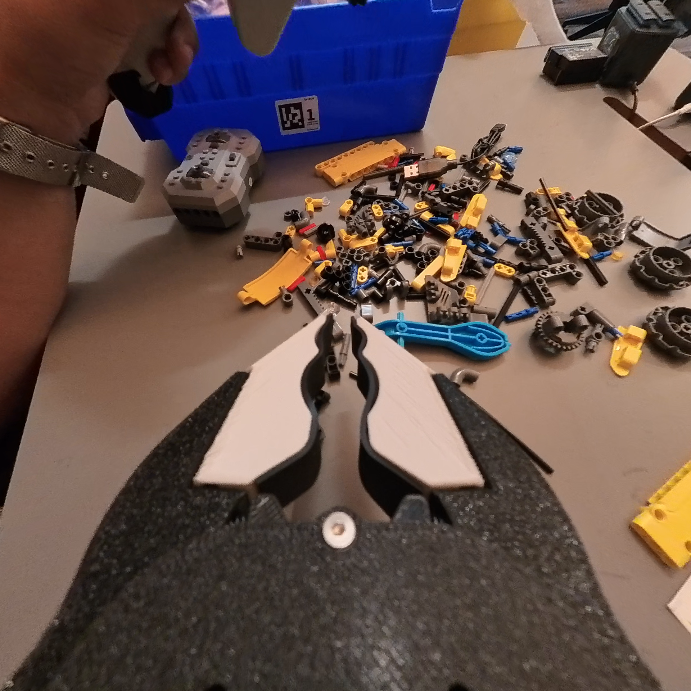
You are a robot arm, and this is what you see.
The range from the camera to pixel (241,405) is 0.083 metres.
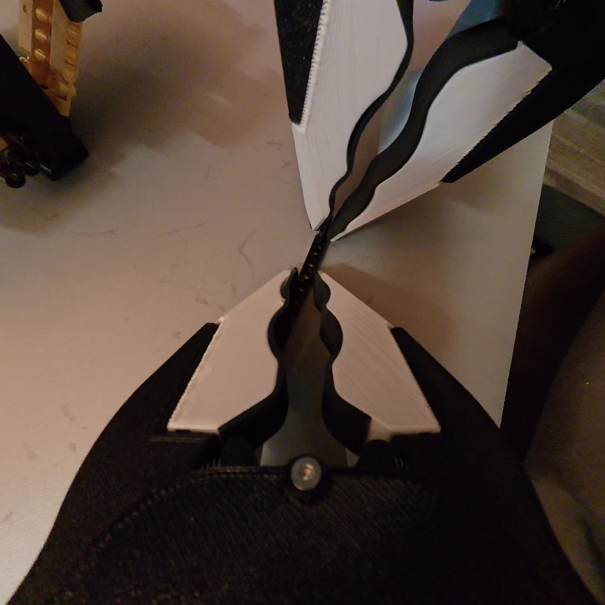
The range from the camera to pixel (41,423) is 0.120 metres.
